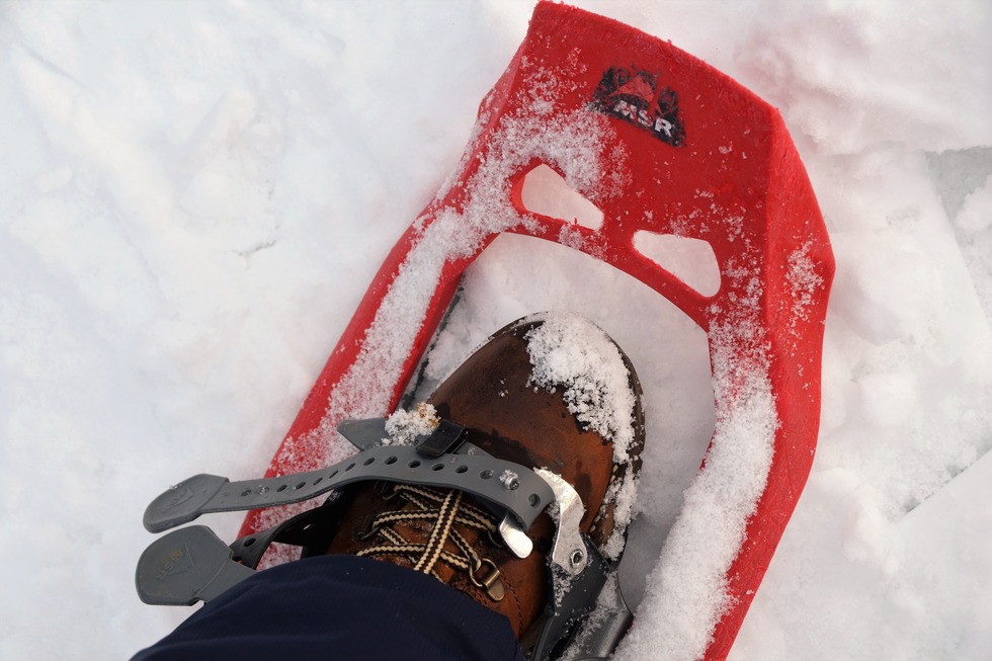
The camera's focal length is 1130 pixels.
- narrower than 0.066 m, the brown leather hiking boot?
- no
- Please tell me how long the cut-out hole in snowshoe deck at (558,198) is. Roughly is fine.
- 0.05 m
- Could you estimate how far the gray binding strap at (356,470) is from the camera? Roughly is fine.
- 0.51 m
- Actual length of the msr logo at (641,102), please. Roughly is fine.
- 0.05 m
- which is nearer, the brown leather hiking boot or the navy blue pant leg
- the navy blue pant leg
